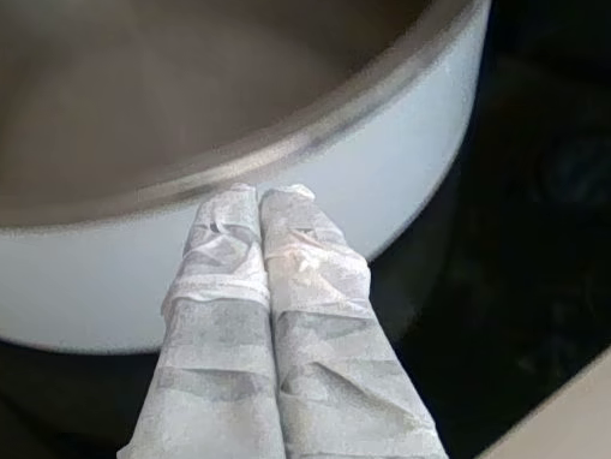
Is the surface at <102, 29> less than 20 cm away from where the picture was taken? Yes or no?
no
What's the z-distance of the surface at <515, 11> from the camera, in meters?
approximately 0.437 m
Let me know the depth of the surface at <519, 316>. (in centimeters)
approximately 33.4 cm
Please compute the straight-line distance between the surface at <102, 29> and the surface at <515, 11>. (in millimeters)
approximately 222 mm
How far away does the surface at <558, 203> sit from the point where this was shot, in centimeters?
approximately 36.6 cm
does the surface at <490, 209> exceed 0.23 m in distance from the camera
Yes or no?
yes
